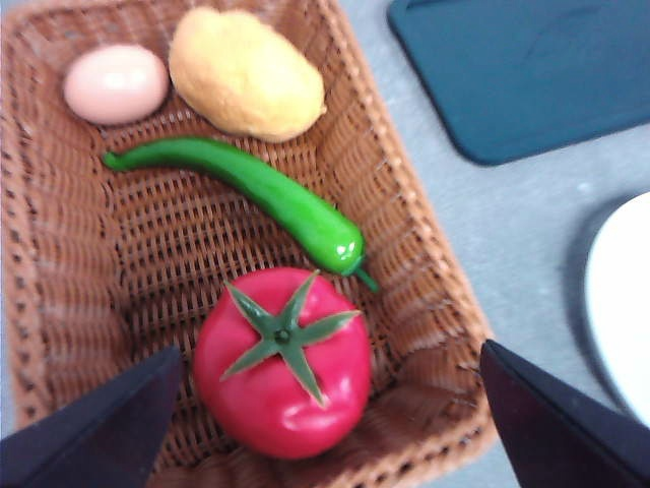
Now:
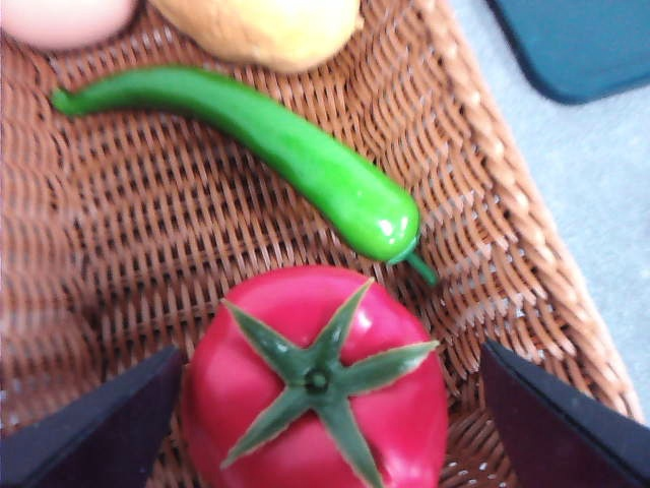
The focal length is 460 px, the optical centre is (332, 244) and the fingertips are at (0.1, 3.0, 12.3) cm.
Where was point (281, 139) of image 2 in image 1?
[266, 188]
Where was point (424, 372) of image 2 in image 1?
[353, 334]
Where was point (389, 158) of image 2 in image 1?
[346, 202]
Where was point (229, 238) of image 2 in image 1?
[227, 258]
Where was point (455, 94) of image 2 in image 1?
[385, 159]
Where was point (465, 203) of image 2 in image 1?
[394, 233]
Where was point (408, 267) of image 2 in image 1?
[358, 280]
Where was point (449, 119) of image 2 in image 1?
[382, 175]
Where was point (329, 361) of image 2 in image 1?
[290, 323]
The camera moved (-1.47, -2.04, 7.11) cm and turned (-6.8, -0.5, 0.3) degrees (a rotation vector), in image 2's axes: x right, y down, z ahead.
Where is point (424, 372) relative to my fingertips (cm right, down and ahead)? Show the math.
Match in image 1: (353, 334)
Lens distortion: small
Corrected for the turn = (353, 334) rotated by (6.8, 0.5, -0.3) degrees = (357, 278)
Shift in y = 278 - 372 = -94 px
Pixels from centre = 278 - 244 = 34 px
Depth = (focal length * move down - pixels from centre * move ahead) / shift = (460 * (-2.04) - 34 * 7.11) / (-94) = (-938.4 - 241.74) / (-94) = -1180.14 / (-94) = 12.6 cm
Right of the camera = (x - centre x) * depth / focal length = (424 - 332) * 12.6 / 460 = 2.5 cm
Down from the camera = (y - centre y) * depth / focal length = (372 - 244) * 12.6 / 460 = 3.5 cm
Offset = (right, down, depth) - fingertips = (2.5, 3.5, 12.6) - (0.1, 3.0, 12.3) = (2.4, 0.5, 0.3) cm
Between the fingers? maybe
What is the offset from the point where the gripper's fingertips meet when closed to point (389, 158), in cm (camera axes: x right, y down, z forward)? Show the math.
Match in image 1: (346, 202)
Lens distortion: small
Corrected for the turn = (346, 202) rotated by (6.8, 0.5, -0.3) degrees = (350, 146)
Shift in x = 350 - 389 = -39 px
Pixels from centre = 350 - 332 = 18 px
Depth = (focal length * move right - pixels from centre * move ahead) / shift = (460 * (-1.47) - 18 * 7.11) / (-39) = (-676.2 - 127.98) / (-39) = -804.18 / (-39) = 20.6 cm
Right of the camera = (x - centre x) * depth / focal length = (389 - 332) * 20.6 / 460 = 2.6 cm
Down from the camera = (y - centre y) * depth / focal length = (158 - 244) * 20.6 / 460 = -3.9 cm
Offset = (right, down, depth) - fingertips = (2.6, -3.9, 20.6) - (0.1, 3.0, 12.3) = (2.5, -6.9, 8.3) cm
Between the fingers? no
